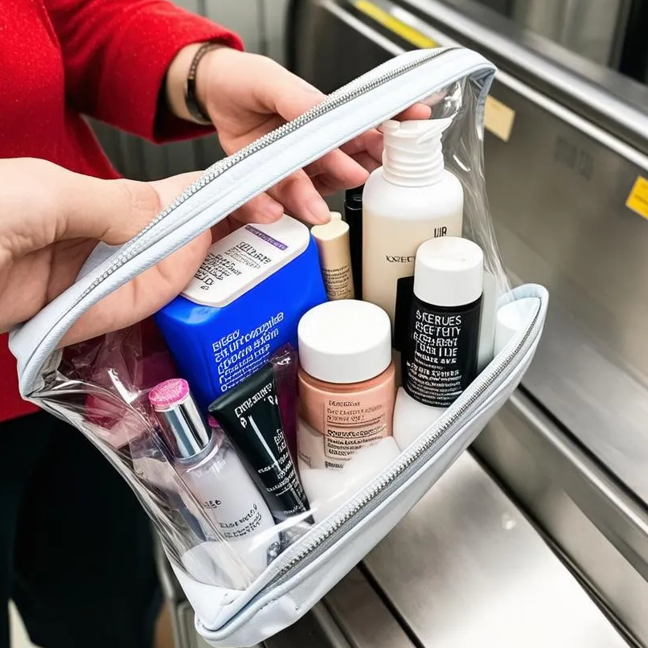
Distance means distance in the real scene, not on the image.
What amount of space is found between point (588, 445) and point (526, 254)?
0.74 ft

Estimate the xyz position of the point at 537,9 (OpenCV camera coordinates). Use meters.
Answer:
(0.31, -0.45, 1.07)

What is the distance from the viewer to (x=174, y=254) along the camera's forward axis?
337 millimetres

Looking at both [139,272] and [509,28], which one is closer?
[139,272]

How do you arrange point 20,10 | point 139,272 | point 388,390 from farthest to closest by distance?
1. point 20,10
2. point 388,390
3. point 139,272

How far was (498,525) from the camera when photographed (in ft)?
1.68

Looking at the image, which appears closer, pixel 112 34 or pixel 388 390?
pixel 388 390

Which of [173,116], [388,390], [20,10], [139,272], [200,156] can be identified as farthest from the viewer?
[200,156]

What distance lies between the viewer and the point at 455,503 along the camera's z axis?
528 mm

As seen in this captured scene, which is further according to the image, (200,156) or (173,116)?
(200,156)

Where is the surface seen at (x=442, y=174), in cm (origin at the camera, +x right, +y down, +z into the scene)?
(6, -8, 38)

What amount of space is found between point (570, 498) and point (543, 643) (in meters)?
0.10

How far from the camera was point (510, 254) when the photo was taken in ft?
2.35

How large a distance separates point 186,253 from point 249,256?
0.03 metres

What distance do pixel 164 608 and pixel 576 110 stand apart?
2.67 feet

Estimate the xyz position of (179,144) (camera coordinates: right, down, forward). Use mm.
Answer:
(-235, -293, 1219)

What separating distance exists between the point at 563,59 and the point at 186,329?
0.48 meters

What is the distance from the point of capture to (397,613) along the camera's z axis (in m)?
0.47

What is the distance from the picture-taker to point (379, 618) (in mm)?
468

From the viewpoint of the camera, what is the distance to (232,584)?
1.20 feet

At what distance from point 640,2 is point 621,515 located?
0.67m

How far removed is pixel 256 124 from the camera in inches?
20.1

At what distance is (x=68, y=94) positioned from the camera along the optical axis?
1.91 ft
